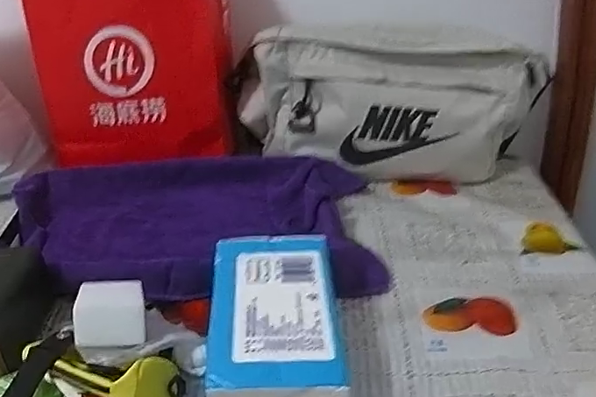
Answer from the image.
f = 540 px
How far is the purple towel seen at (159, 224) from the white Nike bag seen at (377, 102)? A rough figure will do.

Estimated: 28cm.

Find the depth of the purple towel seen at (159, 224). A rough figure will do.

Roughly 58cm from the viewpoint.

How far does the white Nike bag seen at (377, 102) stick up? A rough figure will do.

I'd say 17cm.

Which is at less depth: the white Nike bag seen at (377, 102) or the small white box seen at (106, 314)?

It looks like the small white box is nearer.

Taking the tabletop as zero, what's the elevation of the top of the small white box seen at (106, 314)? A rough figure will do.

It reaches 7cm.

